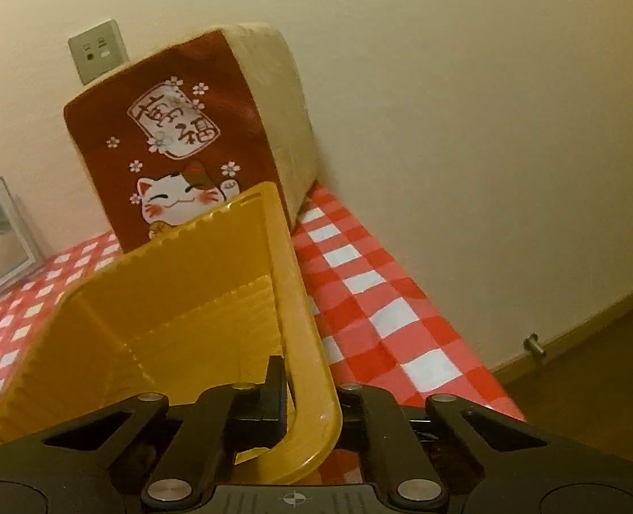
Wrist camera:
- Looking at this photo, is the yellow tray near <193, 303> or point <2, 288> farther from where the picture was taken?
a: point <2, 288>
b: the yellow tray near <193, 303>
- a
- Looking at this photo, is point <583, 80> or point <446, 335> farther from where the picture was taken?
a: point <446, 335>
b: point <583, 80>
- b
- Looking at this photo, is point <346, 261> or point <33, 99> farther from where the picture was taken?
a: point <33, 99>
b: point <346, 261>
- a
